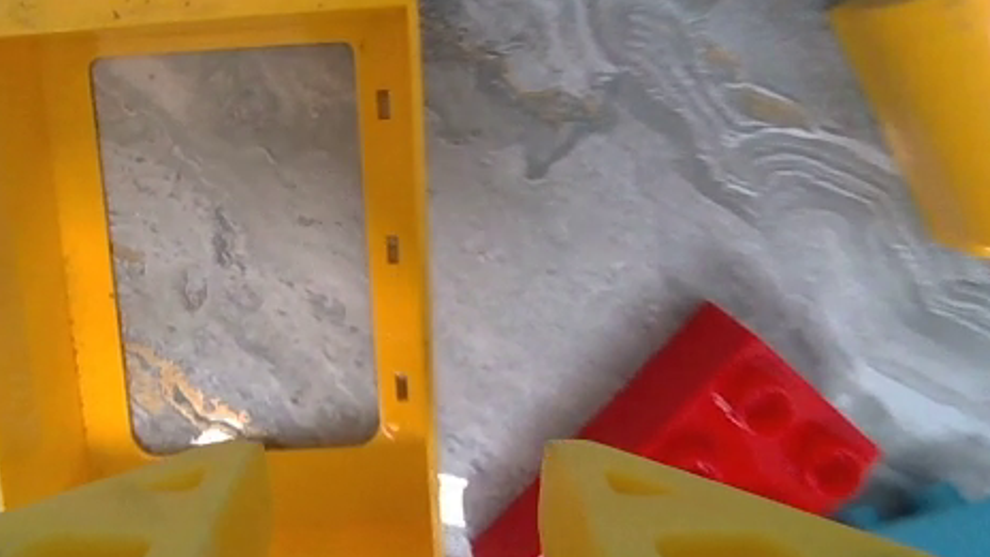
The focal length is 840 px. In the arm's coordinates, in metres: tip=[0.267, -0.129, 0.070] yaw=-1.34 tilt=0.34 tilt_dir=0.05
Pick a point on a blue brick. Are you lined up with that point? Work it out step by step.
Blue brick: pixel (982, 555)
Where the gripper would land: (383, 336)
Offset right in the picture ≈ 0.101 m
Offset up in the picture ≈ -0.035 m
Picture right, in the arm's axes = (cos(yaw), sin(yaw)) = (cos(-1.34), sin(-1.34)) = (0.229, -0.973)
Picture up, in the arm's axes = (-sin(yaw), cos(yaw)) = (0.973, 0.229)
Move = offset right * picture right + offset up * picture up = 0.101 * (0.229, -0.973) + (-0.035) * (0.973, 0.229) = (-0.011, -0.106) m
Target = tip + move = (0.267, -0.129) + (-0.011, -0.106) = (0.256, -0.235) m
Distance to move = sqrt((-0.011)^2 + (-0.106)^2) = 0.107 m
Lined up (within 0.02 m)? 0.107 >= 0.02, so no
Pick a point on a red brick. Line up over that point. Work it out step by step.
Red brick: pixel (724, 427)
Where the gripper would land: (383, 336)
Offset right in the picture ≈ 0.053 m
Offset up in the picture ≈ -0.009 m
Picture right, in the arm's axes = (cos(yaw), sin(yaw)) = (cos(-1.34), sin(-1.34)) = (0.229, -0.973)
Picture up, in the arm's axes = (-sin(yaw), cos(yaw)) = (0.973, 0.229)
Move = offset right * picture right + offset up * picture up = 0.053 * (0.229, -0.973) + (-0.009) * (0.973, 0.229) = (0.003, -0.054) m
Target = tip + move = (0.267, -0.129) + (0.003, -0.054) = (0.270, -0.183) m
Distance to move = sqrt(0.003^2 + (-0.054)^2) = 0.054 m
Lined up before the move (within 0.02 m)? 0.054 >= 0.02, so no
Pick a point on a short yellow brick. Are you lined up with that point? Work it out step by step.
Short yellow brick: pixel (969, 97)
Where the gripper would land: (383, 336)
Offset right in the picture ≈ 0.086 m
Offset up in the picture ≈ 0.042 m
Picture right, in the arm's axes = (cos(yaw), sin(yaw)) = (cos(-1.34), sin(-1.34)) = (0.229, -0.973)
Picture up, in the arm's axes = (-sin(yaw), cos(yaw)) = (0.973, 0.229)
Move = offset right * picture right + offset up * picture up = 0.086 * (0.229, -0.973) + 0.042 * (0.973, 0.229) = (0.061, -0.074) m
Target = tip + move = (0.267, -0.129) + (0.061, -0.074) = (0.328, -0.203) m
Distance to move = sqrt(0.061^2 + (-0.074)^2) = 0.096 m
Lined up (within 0.02 m)? 0.096 >= 0.02, so no
